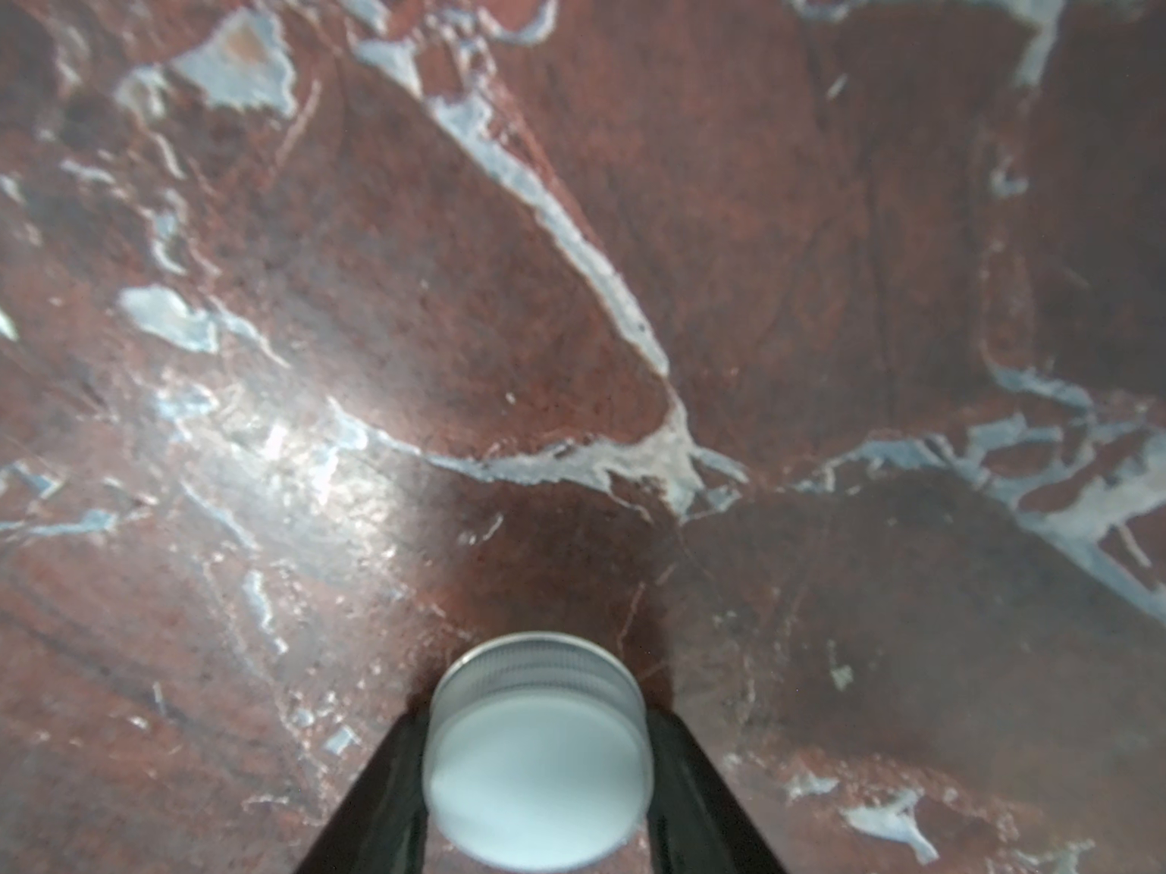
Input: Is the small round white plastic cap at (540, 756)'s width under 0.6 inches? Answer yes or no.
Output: no
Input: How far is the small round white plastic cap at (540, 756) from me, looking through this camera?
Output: about 8.1 centimetres
